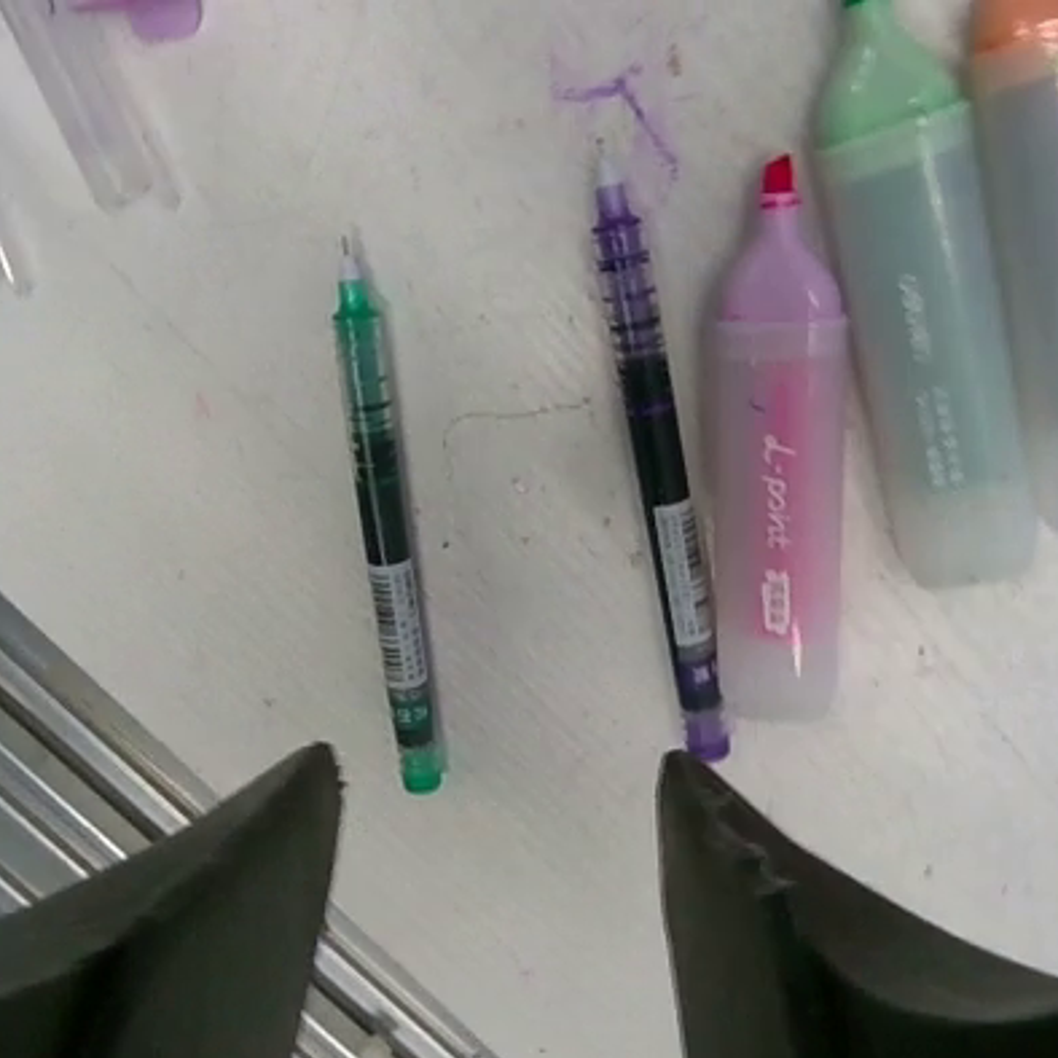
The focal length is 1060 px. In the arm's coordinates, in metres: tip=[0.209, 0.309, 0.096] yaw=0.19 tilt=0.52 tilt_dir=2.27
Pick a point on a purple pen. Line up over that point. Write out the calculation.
Purple pen: at (627, 267)
Going straight down, the gripper lands at: (618, 579)
Error right in the image ~ 0.001 m
Error up in the image ~ 0.063 m
Image right, in the arm's axes = (cos(yaw), sin(yaw)) = (cos(0.19), sin(0.19)) = (0.982, 0.189)
Image up, in the arm's axes = (-sin(yaw), cos(yaw)) = (-0.189, 0.982)
Move = error right * image right + error up * image up = 0.001 * (0.982, 0.189) + 0.063 * (-0.189, 0.982) = (-0.011, 0.062) m
Target = tip + move = (0.209, 0.309) + (-0.011, 0.062) = (0.198, 0.371) m
Distance to move = sqrt((-0.011)**2 + 0.062**2) = 0.063 m
Lined up before the move (within 0.02 m)? 0.063 >= 0.02, so no
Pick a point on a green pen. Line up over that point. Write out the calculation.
Green pen: at (369, 404)
Going straight down, the gripper lands at: (618, 579)
Error right in the image ~ -0.050 m
Error up in the image ~ 0.035 m
Image right, in the arm's axes = (cos(yaw), sin(yaw)) = (cos(0.19), sin(0.19)) = (0.982, 0.189)
Image up, in the arm's axes = (-sin(yaw), cos(yaw)) = (-0.189, 0.982)
Move = error right * image right + error up * image up = -0.050 * (0.982, 0.189) + 0.035 * (-0.189, 0.982) = (-0.056, 0.025) m
Target = tip + move = (0.209, 0.309) + (-0.056, 0.025) = (0.153, 0.334) m
Distance to move = sqrt((-0.056)**2 + 0.025**2) = 0.061 m
Lined up before the move (within 0.02 m)? 0.061 >= 0.02, so no
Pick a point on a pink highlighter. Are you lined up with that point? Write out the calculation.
Pink highlighter: at (782, 342)
Going straight down, the gripper lands at: (618, 579)
Error right in the image ~ 0.030 m
Error up in the image ~ 0.052 m
Image right, in the arm's axes = (cos(yaw), sin(yaw)) = (cos(0.19), sin(0.19)) = (0.982, 0.189)
Image up, in the arm's axes = (-sin(yaw), cos(yaw)) = (-0.189, 0.982)
Move = error right * image right + error up * image up = 0.030 * (0.982, 0.189) + 0.052 * (-0.189, 0.982) = (0.020, 0.057) m
Target = tip + move = (0.209, 0.309) + (0.020, 0.057) = (0.229, 0.366) m
Distance to move = sqrt(0.020**2 + 0.057**2) = 0.060 m
Lined up (within 0.02 m)? 0.060 >= 0.02, so no
